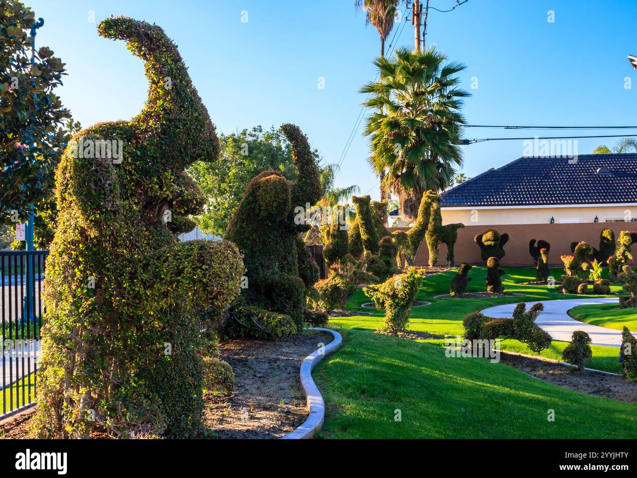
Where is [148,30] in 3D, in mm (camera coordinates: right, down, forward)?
(-1553, -1897, 4582)

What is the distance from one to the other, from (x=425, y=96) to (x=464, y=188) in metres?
11.4

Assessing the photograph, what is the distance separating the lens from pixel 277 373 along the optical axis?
7003 millimetres

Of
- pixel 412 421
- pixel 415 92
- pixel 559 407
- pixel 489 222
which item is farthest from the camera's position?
pixel 489 222

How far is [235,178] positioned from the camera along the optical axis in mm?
20686

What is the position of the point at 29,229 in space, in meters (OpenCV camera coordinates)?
(-4.99, -0.16, 8.67)

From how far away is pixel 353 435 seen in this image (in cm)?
487

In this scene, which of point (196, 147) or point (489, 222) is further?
point (489, 222)

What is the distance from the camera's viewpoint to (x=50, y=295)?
14.2ft

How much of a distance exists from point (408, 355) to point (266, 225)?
10.9 ft

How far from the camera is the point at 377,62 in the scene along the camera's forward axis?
78.7ft

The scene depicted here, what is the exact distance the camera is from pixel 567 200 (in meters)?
30.6

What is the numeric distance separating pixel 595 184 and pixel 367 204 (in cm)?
2082

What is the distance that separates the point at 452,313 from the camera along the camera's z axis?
51.5 ft

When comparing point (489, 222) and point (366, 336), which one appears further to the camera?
point (489, 222)

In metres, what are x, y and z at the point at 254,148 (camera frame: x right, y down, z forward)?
(-3.01, -4.25, 23.44)

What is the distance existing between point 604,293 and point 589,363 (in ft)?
38.0

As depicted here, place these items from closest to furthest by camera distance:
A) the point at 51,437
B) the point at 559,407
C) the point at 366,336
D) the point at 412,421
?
the point at 51,437, the point at 412,421, the point at 559,407, the point at 366,336

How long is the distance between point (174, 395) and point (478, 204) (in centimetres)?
2957

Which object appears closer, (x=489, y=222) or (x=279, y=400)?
(x=279, y=400)

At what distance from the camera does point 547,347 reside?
9.61m

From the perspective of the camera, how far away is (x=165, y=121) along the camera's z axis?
14.8 feet

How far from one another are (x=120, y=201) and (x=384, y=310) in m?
10.5
